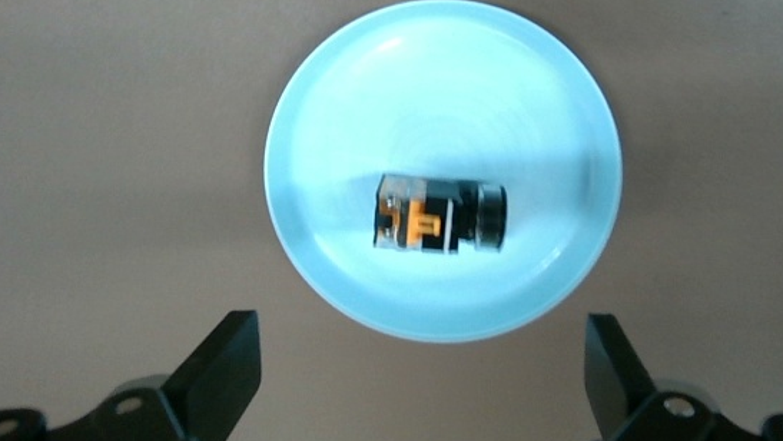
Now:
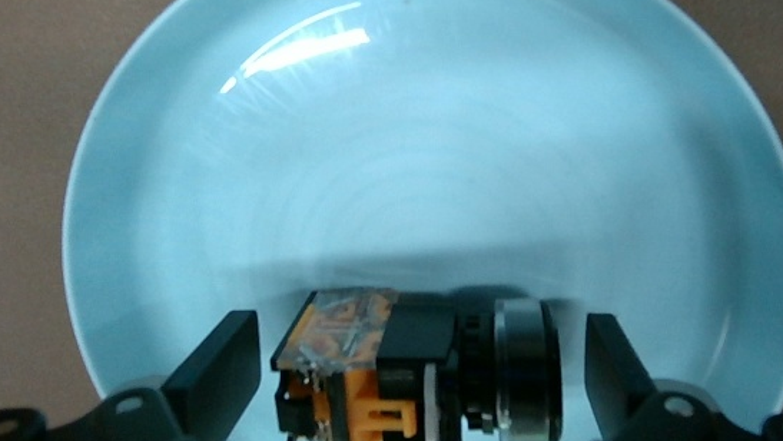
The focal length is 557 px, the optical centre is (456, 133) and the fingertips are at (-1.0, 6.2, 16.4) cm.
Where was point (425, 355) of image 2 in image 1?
[449, 197]
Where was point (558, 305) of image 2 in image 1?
[508, 193]
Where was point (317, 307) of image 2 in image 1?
[388, 179]
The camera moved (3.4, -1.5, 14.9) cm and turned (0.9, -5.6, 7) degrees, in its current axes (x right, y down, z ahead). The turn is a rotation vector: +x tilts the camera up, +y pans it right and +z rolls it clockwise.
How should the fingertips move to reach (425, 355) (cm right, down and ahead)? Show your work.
Same point in image 1: (449, 197)
Lens distortion: small
Corrected for the turn = (449, 197) rotated by (-0.9, 5.6, -7) degrees = (512, 203)
Parallax in y = 203 - 355 = -152 px
Pixels from centre = 203 - 133 = 70 px
Depth = (focal length * move down - pixels from centre * move ahead) / parallax = (557 * (-1.5) - 70 * 14.9) / (-152) = (-835.5 - 1043) / (-152) = -1878.5 / (-152) = 12.4 cm
Right of the camera = (x - centre x) * depth / focal length = (425 - 456) * 12.4 / 557 = -0.7 cm
Down from the camera = (y - centre y) * depth / focal length = (355 - 133) * 12.4 / 557 = 4.9 cm
Offset = (right, down, depth) - fingertips = (-0.7, 4.9, 12.4) - (-1.0, 6.2, 16.4) = (0.3, -1.3, -4.0) cm
Between the fingers? maybe
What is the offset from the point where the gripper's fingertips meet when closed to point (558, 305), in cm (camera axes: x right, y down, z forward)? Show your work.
Same point in image 1: (508, 193)
Lens distortion: small
Corrected for the turn = (508, 193) rotated by (-0.9, 5.6, -7) degrees = (571, 193)
Parallax in y = 193 - 305 = -112 px
Pixels from centre = 193 - 133 = 60 px
Depth = (focal length * move down - pixels from centre * move ahead) / parallax = (557 * (-1.5) - 60 * 14.9) / (-112) = (-835.5 - 894) / (-112) = -1729.5 / (-112) = 15.4 cm
Right of the camera = (x - centre x) * depth / focal length = (558 - 456) * 15.4 / 557 = 2.8 cm
Down from the camera = (y - centre y) * depth / focal length = (305 - 133) * 15.4 / 557 = 4.8 cm
Offset = (right, down, depth) - fingertips = (2.8, 4.8, 15.4) - (-1.0, 6.2, 16.4) = (3.8, -1.4, -1.0) cm
Between the fingers? maybe
